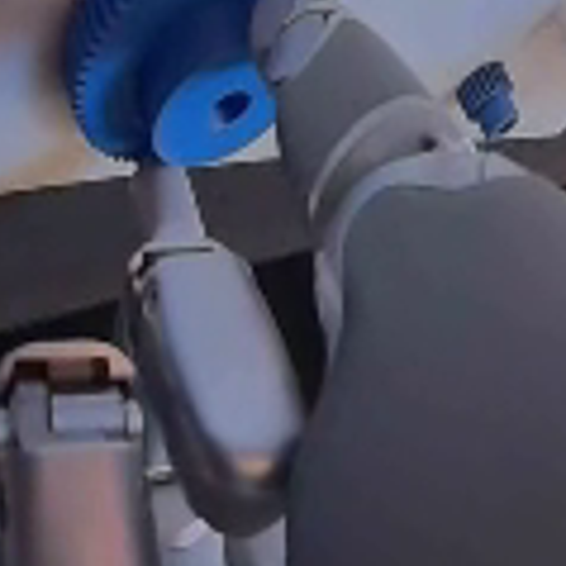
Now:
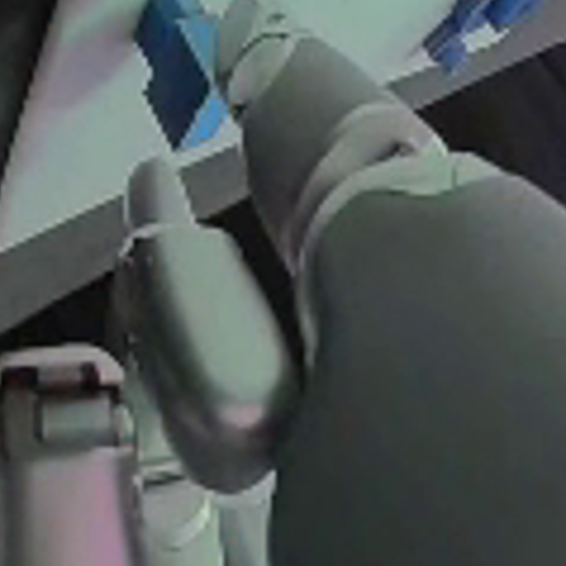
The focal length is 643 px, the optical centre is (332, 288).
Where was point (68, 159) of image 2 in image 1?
out of view
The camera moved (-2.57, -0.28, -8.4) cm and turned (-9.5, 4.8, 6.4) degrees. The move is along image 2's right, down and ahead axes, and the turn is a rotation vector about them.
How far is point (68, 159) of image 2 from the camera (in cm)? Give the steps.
Same point in image 1: out of view, so can't triangulate
Estimated depth ≈ 17.0 cm
